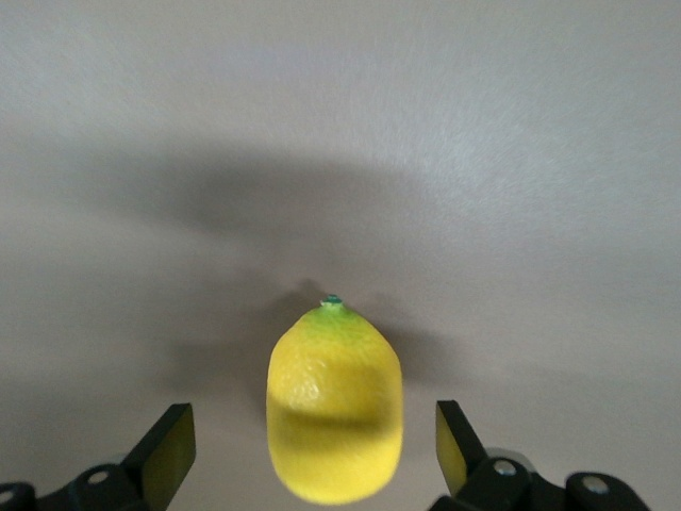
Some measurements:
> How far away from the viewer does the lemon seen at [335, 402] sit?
Roughly 14.4 centimetres
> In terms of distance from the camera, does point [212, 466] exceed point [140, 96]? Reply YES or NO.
YES
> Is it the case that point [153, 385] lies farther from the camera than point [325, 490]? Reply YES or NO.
YES
